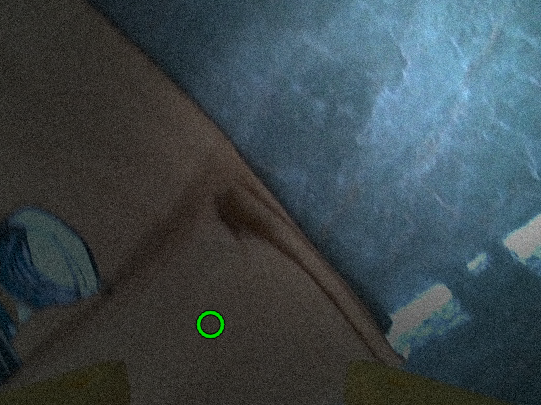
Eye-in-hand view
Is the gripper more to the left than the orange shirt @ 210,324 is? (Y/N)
N
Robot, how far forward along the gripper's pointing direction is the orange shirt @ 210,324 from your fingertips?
Roughly 0.072m
